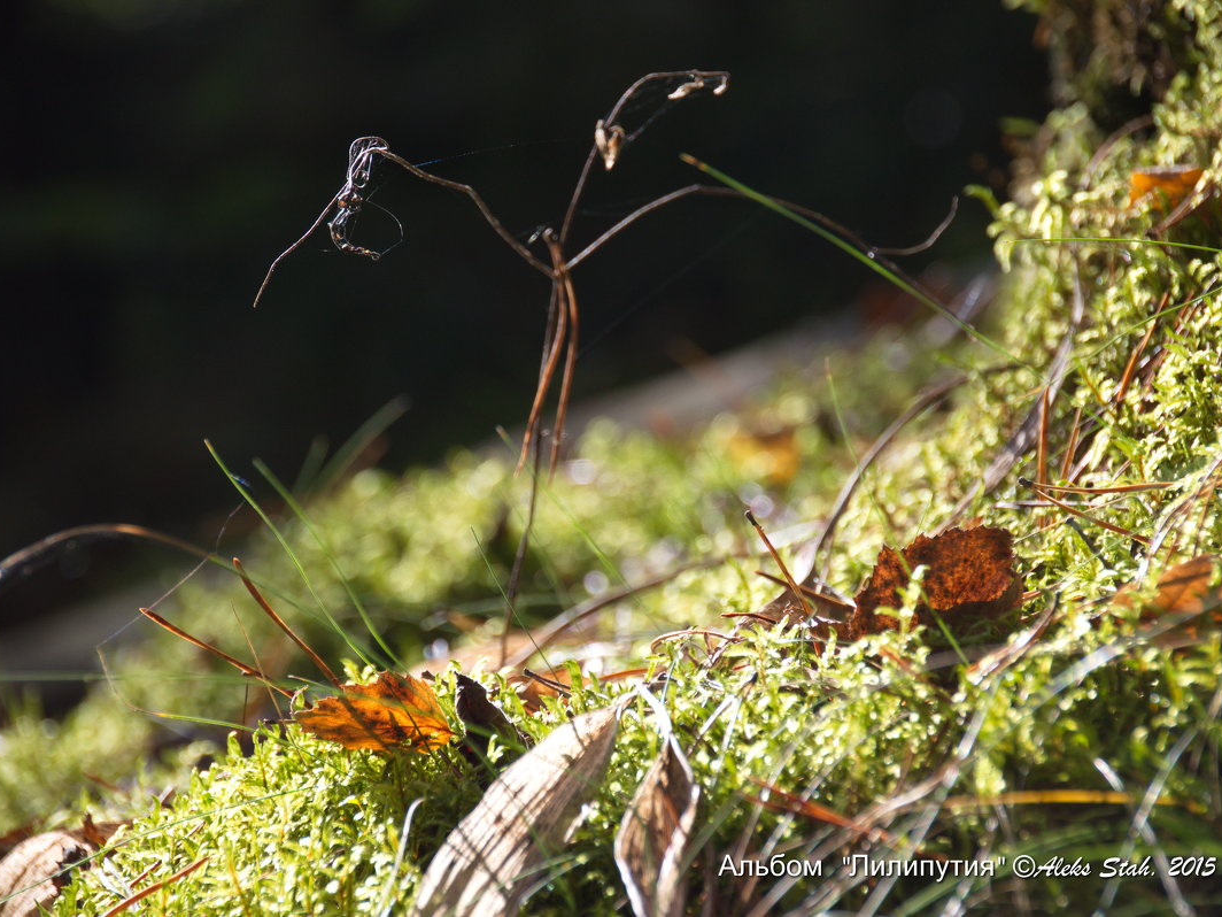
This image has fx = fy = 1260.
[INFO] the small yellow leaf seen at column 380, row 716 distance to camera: 22.5 centimetres
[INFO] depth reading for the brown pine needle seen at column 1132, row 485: 23.9 centimetres
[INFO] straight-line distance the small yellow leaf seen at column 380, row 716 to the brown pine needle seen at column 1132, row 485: 14.6 centimetres
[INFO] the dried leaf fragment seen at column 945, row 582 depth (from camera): 22.5 centimetres
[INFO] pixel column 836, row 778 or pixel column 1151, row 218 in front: pixel column 836, row 778
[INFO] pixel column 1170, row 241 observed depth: 26.9 centimetres
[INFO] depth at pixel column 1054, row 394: 28.1 centimetres
